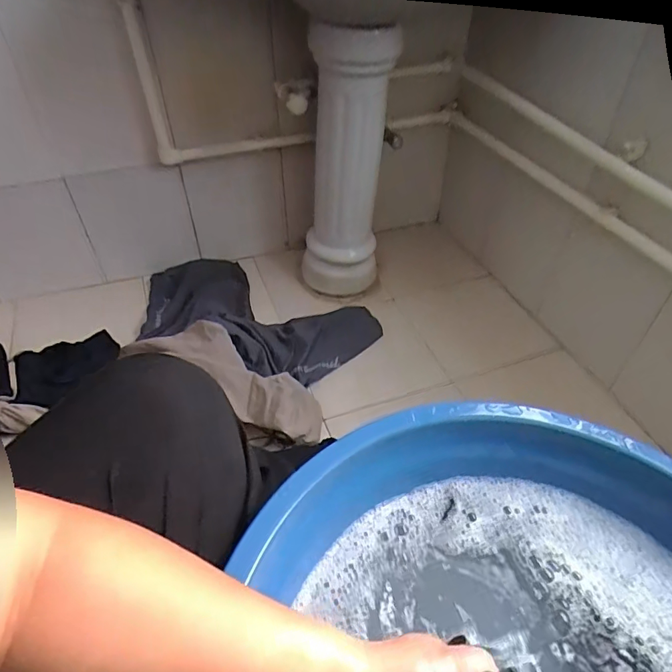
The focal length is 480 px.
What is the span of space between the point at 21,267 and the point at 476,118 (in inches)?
50.14

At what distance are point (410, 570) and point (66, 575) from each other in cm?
28.6

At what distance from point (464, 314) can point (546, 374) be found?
0.260m

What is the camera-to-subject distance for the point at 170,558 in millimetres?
296

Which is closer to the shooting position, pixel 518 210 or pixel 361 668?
pixel 361 668

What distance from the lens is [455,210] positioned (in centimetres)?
133.0

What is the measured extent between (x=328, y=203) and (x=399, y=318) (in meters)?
0.358

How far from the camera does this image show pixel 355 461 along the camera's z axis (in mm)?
446

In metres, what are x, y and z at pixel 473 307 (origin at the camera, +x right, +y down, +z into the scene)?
(0.364, -0.075, 1.276)

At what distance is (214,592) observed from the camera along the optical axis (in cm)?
29.2

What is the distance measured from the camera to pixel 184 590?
0.284 m

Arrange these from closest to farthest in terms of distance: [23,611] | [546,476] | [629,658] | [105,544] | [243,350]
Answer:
1. [23,611]
2. [105,544]
3. [629,658]
4. [546,476]
5. [243,350]

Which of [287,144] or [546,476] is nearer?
[546,476]

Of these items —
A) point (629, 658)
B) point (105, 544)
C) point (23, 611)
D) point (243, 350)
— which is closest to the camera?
point (23, 611)

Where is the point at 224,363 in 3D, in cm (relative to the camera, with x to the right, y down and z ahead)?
(-22.9, 5.5, 98.4)

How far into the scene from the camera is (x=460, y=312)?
1277 millimetres

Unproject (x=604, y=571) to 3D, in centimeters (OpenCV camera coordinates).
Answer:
(24.4, 21.4, 43.7)

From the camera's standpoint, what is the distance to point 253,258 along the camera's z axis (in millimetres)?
1254

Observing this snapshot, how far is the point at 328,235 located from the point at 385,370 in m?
0.345

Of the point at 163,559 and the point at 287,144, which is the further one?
the point at 287,144

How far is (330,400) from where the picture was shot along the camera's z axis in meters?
1.073

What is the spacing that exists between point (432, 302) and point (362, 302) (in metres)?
0.192

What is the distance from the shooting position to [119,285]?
50.49 inches
